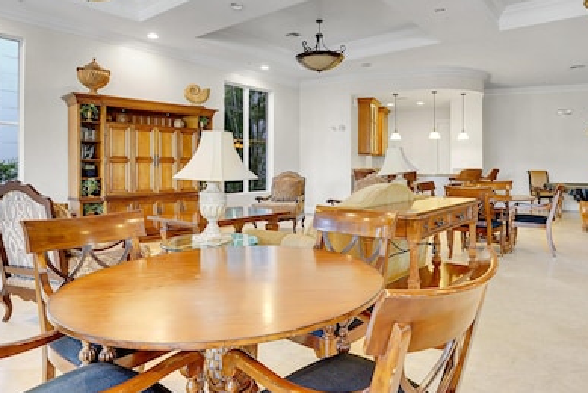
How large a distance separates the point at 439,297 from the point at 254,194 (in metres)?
7.24

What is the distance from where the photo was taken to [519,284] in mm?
3822

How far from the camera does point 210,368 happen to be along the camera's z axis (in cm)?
128

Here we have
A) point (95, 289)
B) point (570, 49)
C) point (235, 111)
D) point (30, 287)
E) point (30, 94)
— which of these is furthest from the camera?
point (235, 111)

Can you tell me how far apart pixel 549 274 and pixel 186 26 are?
520 centimetres

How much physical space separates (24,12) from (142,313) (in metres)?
5.36

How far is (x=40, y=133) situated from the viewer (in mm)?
5246

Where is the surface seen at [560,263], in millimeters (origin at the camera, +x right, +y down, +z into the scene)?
(3002, 741, 4577)

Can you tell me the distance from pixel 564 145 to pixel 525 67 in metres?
3.03

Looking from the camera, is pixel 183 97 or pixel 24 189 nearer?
pixel 24 189

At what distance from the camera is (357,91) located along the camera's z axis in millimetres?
8388

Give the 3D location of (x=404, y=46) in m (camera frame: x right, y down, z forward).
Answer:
(1.80, -2.45, 6.45)

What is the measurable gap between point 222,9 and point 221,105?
8.76ft

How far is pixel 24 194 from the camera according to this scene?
9.49 feet

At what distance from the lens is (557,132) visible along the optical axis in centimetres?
941

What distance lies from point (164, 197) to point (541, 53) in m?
6.44

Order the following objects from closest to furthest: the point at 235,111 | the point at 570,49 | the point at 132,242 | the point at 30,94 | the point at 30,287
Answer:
the point at 132,242, the point at 30,287, the point at 30,94, the point at 570,49, the point at 235,111

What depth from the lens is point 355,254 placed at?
2.64m

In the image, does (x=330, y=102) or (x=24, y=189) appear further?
(x=330, y=102)

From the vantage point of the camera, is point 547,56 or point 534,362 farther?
point 547,56

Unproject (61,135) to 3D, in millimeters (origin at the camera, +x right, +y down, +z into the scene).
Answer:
(-2950, -806, 5405)

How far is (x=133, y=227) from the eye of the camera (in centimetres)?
206

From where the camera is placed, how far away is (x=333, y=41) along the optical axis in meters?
6.93
